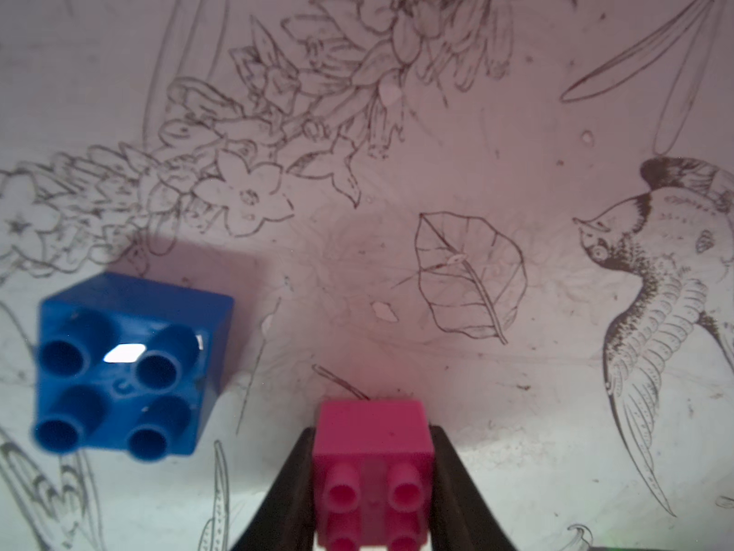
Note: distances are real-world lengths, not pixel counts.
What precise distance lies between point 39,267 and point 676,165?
182mm

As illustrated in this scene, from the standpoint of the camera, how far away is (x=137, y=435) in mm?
68

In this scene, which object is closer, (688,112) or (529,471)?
(688,112)

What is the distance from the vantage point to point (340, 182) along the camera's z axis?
0.081 m

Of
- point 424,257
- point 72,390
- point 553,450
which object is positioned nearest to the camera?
point 72,390

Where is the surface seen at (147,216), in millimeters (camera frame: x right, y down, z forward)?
(-54, -14, 77)

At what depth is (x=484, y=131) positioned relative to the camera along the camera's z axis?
0.084m

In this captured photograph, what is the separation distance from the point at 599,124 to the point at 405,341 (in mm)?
83

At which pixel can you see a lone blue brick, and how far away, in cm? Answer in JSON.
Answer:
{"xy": [130, 362], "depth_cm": 6.7}

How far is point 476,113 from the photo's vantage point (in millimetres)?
82

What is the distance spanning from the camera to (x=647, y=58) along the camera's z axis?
85mm

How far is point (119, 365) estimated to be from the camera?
67 millimetres

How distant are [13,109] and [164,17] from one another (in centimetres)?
3.7

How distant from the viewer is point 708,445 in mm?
135

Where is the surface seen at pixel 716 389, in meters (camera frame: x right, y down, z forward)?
(0.145, 0.044, 0.126)

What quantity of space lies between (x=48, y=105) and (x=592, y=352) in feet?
0.552

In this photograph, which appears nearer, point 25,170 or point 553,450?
point 25,170

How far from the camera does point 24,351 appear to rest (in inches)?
3.18
